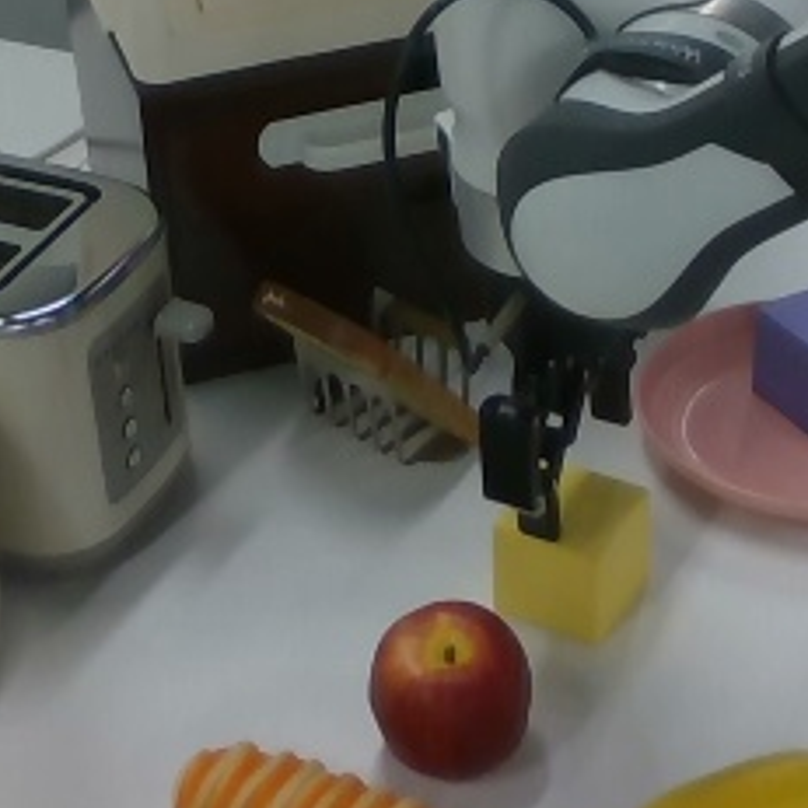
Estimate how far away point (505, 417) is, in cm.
101.0
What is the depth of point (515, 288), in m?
1.00
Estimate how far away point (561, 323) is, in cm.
100.0
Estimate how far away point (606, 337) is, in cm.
101.1
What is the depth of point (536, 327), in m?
1.00
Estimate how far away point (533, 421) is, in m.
1.01
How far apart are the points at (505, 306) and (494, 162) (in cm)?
9.0
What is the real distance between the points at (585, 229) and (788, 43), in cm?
10.8
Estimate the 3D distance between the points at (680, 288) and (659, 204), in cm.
4.0
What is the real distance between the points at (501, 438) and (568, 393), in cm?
4.7
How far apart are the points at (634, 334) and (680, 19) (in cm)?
29.2
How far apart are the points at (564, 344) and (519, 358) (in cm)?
2.6
